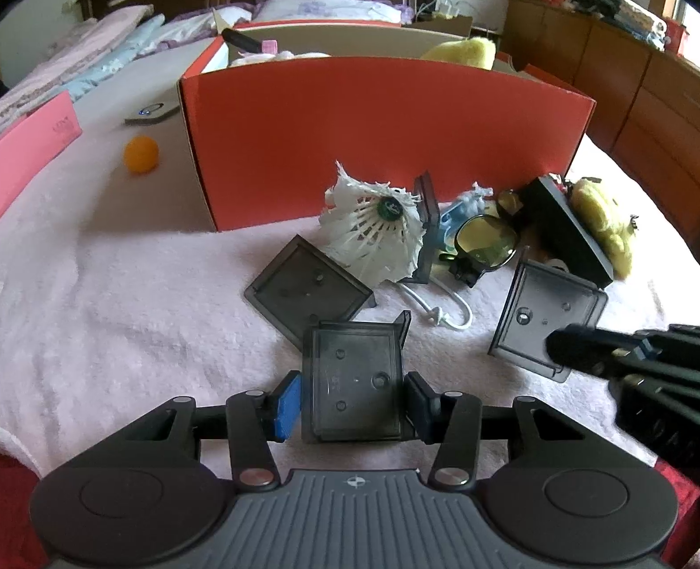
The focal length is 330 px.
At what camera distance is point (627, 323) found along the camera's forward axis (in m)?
0.197

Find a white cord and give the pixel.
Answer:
(441, 307)

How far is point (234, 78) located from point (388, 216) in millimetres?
120

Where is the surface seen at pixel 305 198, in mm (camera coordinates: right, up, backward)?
(-32, 62, -230)

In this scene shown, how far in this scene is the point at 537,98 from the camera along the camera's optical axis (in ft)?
0.655

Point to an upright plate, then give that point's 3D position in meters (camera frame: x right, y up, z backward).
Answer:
(429, 225), at (0.043, 0.033, -0.177)

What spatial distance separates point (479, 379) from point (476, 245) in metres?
0.095

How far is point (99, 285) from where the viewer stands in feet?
0.637

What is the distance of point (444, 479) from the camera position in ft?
0.188

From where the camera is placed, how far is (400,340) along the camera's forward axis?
0.514 ft

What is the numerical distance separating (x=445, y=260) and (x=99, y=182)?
363 millimetres

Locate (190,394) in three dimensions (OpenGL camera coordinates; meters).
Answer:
(-0.085, -0.057, -0.154)

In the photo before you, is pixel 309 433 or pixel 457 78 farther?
pixel 457 78

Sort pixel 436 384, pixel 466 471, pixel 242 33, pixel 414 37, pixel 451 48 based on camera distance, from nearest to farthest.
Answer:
pixel 466 471 → pixel 436 384 → pixel 451 48 → pixel 242 33 → pixel 414 37

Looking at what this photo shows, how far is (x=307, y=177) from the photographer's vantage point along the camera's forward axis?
8.56 inches

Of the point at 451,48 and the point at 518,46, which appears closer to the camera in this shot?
the point at 451,48

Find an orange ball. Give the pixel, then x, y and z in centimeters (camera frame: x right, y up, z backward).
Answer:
[141,155], at (-21.4, 13.5, -27.2)

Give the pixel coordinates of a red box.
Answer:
[383, 143]

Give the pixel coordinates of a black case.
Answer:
[569, 231]

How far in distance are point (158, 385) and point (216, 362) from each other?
3.7cm

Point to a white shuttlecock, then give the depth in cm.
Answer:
(374,231), 18.0 cm

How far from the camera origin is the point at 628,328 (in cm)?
19.4

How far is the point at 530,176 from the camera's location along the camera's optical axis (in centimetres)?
26.1
